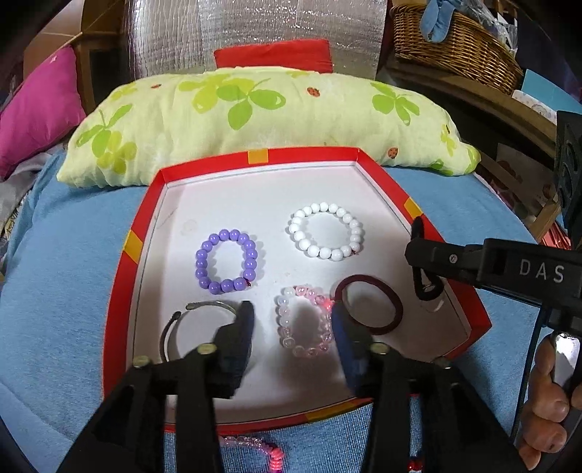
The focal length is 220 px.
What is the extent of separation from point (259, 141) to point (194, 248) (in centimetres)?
16.4

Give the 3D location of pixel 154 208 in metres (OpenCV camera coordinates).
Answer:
(-0.149, -0.045, 0.209)

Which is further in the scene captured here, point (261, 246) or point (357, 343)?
point (261, 246)

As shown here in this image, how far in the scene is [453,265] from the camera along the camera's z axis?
10.0cm

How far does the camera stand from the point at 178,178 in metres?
0.245

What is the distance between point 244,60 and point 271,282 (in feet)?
2.563

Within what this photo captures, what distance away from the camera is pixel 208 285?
0.504ft

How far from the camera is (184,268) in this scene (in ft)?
0.549

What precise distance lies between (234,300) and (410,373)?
121mm

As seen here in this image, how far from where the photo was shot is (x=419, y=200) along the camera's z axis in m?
0.261

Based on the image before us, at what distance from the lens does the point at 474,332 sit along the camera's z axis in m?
0.124

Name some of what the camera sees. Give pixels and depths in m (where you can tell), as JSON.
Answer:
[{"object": "maroon bangle", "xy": [394, 309]}, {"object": "pink beaded bracelet", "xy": [305, 322]}, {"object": "red tray", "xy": [131, 247], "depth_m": 0.155}]

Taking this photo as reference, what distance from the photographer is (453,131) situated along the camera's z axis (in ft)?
1.096

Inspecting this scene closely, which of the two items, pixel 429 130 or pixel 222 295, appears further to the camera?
pixel 429 130

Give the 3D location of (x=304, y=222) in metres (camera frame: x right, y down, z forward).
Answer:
(0.012, -0.025, 0.203)

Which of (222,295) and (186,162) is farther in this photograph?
(186,162)

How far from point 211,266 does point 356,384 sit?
0.138 metres

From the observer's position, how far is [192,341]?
0.129m
